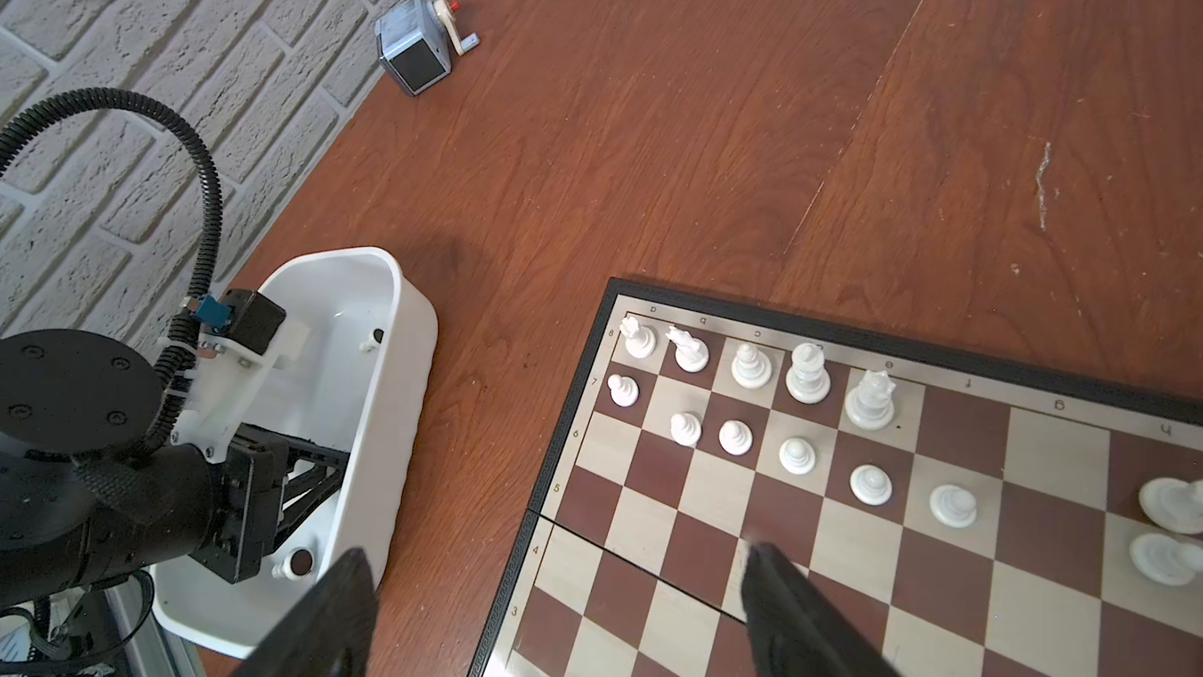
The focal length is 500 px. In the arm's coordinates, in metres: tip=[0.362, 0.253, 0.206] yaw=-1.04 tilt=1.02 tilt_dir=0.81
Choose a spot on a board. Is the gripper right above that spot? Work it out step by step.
Board: at (1010, 612)
Where the gripper would land: (705, 572)
Offset right in the image ≈ 0.116 m
Offset up in the image ≈ -0.014 m
Image right, in the arm's axes = (cos(yaw), sin(yaw)) = (cos(-1.04), sin(-1.04)) = (0.506, -0.862)
Image up, in the arm's axes = (-sin(yaw), cos(yaw)) = (0.862, 0.506)
Move = offset right × image right + offset up × image up = 0.116 × (0.506, -0.862) + (-0.014) × (0.862, 0.506) = (0.047, -0.107) m
New position = tip + move = (0.362, 0.253) + (0.047, -0.107) = (0.409, 0.146) m
Distance to move = √(0.047² + (-0.107)²) = 0.117 m
Lined up (within 0.02 m)? 0.117 ≥ 0.02, so no
